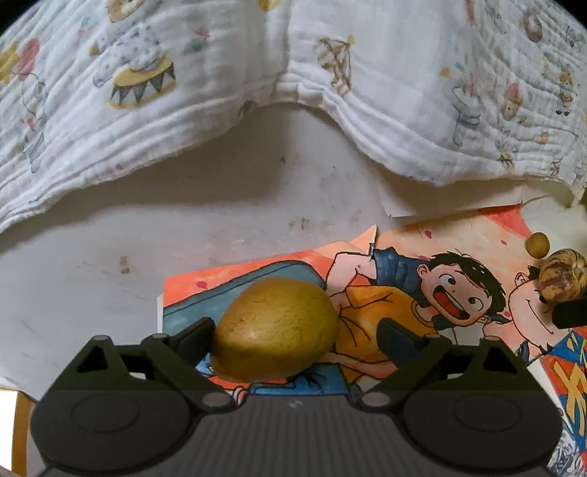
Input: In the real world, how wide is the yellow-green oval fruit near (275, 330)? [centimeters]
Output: 5.9 centimeters.
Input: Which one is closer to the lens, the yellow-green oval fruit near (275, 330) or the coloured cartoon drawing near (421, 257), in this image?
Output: The yellow-green oval fruit.
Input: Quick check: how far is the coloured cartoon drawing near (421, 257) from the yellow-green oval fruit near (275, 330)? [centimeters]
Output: 15.4 centimeters.
